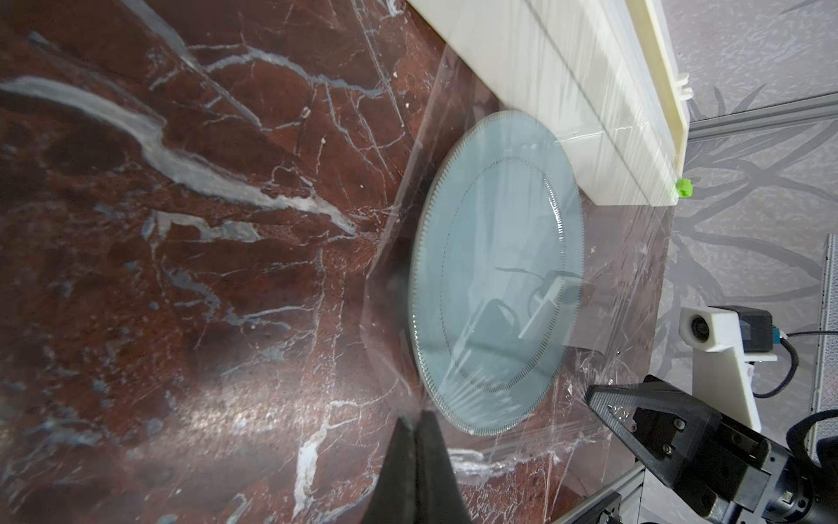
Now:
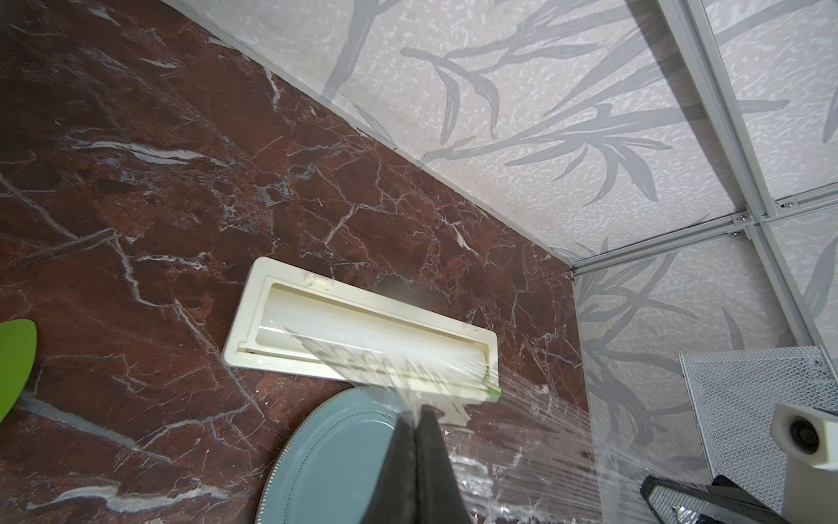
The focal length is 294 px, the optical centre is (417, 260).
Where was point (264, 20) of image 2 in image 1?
out of view
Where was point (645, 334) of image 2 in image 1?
[755, 217]
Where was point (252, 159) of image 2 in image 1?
out of view
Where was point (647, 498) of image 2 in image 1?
moved
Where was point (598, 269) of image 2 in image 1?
[715, 135]
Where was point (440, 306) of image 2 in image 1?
hidden
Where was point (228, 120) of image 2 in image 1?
out of view
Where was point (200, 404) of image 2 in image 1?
[307, 39]
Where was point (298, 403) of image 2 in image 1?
[445, 132]
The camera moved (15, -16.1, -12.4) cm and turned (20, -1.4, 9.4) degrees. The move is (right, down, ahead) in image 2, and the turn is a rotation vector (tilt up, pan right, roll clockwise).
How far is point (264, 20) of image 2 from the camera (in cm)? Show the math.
Same point in image 1: out of view, so can't triangulate
Estimated depth ~ 40.3 cm
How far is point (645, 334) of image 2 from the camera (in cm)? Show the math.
Same point in image 1: (755, 217)
Lens distortion: small
Without the rotation = (755, 217) rotated by (-20, 1.4, -9.4) degrees = (761, 264)
Disparity in x = 761 - 645 = 116 px
Pixels from centre = 761 - 417 = 344 px
Depth = (focal length * move right - pixels from centre * move ahead) / disparity = (294 * 15 - 344 * (-12.4)) / 116 = (4410 - (-4265.6)) / 116 = 8675.6 / 116 = 74.8 cm
